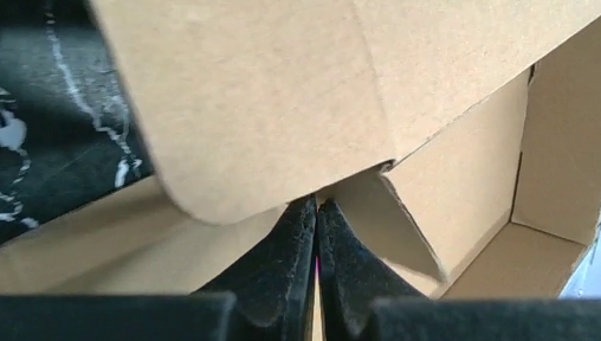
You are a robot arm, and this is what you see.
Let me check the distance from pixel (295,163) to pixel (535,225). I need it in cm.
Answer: About 35 cm apart.
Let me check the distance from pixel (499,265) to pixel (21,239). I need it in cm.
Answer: About 32 cm apart.
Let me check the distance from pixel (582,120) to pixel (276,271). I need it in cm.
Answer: About 31 cm apart.
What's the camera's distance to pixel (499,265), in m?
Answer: Close to 0.36 m.
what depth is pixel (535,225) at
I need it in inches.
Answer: Somewhere near 15 in.
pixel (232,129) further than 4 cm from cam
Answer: Yes
